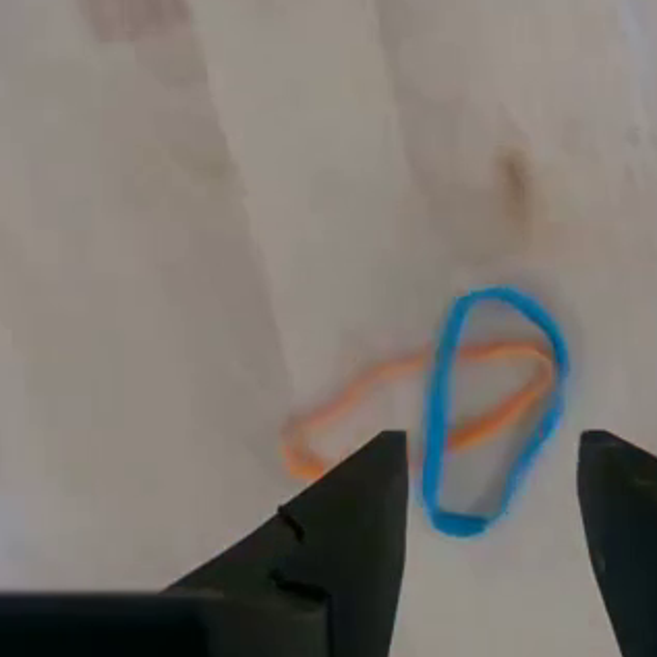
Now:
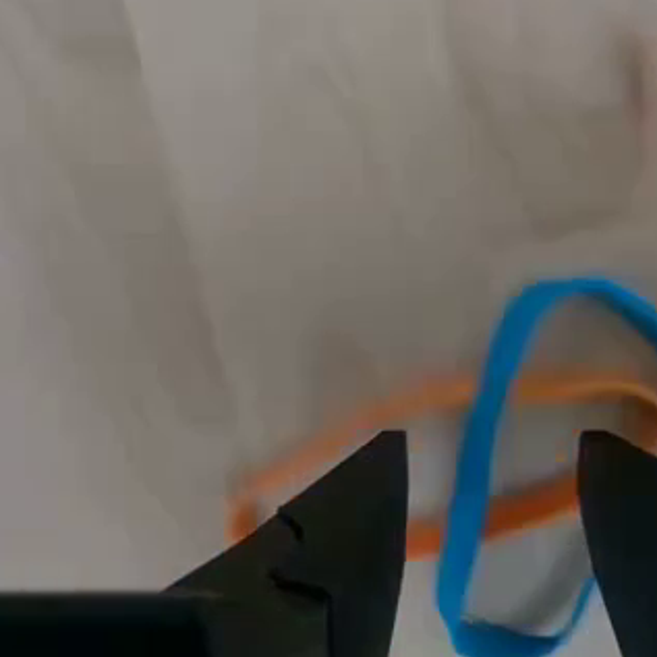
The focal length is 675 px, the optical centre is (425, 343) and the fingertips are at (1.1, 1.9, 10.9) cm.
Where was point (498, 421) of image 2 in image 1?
[450, 376]
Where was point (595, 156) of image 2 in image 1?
[495, 217]
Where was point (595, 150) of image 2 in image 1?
[494, 213]
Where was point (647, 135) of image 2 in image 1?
[525, 206]
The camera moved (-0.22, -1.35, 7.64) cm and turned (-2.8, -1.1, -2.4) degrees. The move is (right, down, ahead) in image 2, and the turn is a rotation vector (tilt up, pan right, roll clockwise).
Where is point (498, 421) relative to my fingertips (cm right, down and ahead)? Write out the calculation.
Same point in image 1: (450, 376)
Lens distortion: small
Corrected for the turn = (450, 376) rotated by (2.8, 1.1, 2.4) degrees = (462, 344)
Shift in y = 344 - 421 = -77 px
Pixels from centre = 344 - 343 = 1 px
Depth = (focal length * move down - pixels from centre * move ahead) / shift = (675 * (-1.35) - 1 * 7.64) / (-77) = (-911.25 - 7.64) / (-77) = -918.89 / (-77) = 11.9 cm
Right of the camera = (x - centre x) * depth / focal length = (498 - 425) * 11.9 / 675 = 1.3 cm
Down from the camera = (y - centre y) * depth / focal length = (421 - 343) * 11.9 / 675 = 1.4 cm
From the fingertips = (right, down, depth) - fingertips = (1.3, 1.4, 11.9) - (1.1, 1.9, 10.9) = (0.2, -0.5, 1.0) cm
Is that point where the fingertips would close? maybe
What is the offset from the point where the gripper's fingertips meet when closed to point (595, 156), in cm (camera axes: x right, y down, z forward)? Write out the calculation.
Same point in image 1: (495, 217)
Lens distortion: small
Corrected for the turn = (495, 217) rotated by (2.8, 1.1, 2.4) degrees = (515, 186)
Shift in x = 515 - 595 = -80 px
Pixels from centre = 515 - 425 = 90 px
Depth = (focal length * move right - pixels from centre * move ahead) / shift = (675 * (-0.22) - 90 * 7.64) / (-80) = (-148.5 - 687.6) / (-80) = -836.1 / (-80) = 10.5 cm
Right of the camera = (x - centre x) * depth / focal length = (595 - 425) * 10.5 / 675 = 2.6 cm
Down from the camera = (y - centre y) * depth / focal length = (156 - 343) * 10.5 / 675 = -2.9 cm
From the fingertips = (right, down, depth) - fingertips = (2.6, -2.9, 10.5) - (1.1, 1.9, 10.9) = (1.5, -4.8, -0.4) cm
Is that point where the fingertips would close? no
